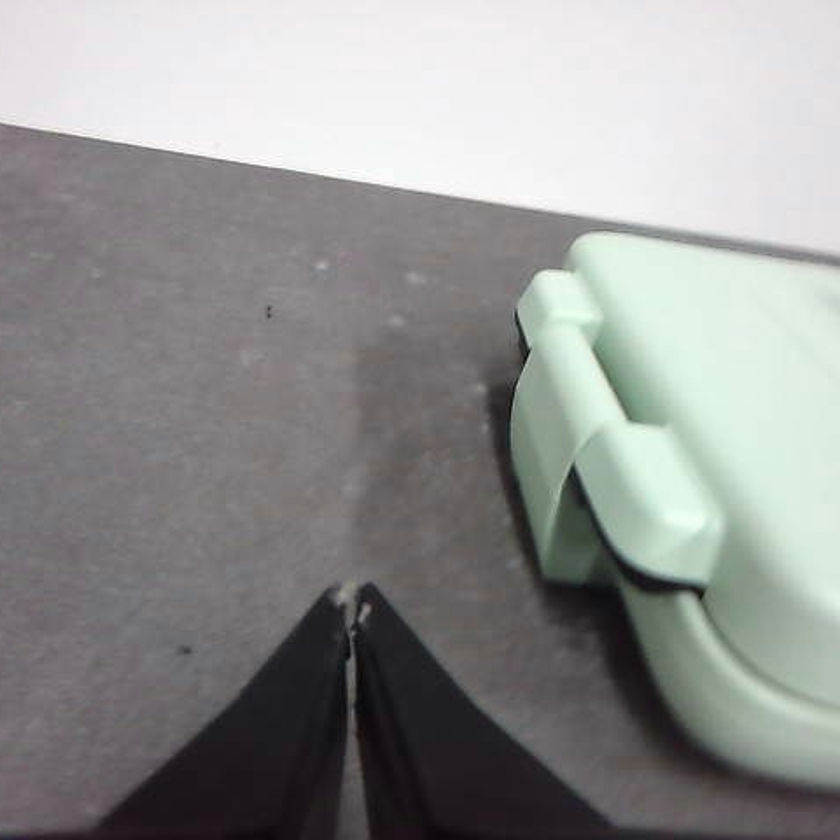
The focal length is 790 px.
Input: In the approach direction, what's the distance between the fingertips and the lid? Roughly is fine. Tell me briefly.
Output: The lid is 10cm ahead.
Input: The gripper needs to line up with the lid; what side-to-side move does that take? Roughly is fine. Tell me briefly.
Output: 11cm to the right.
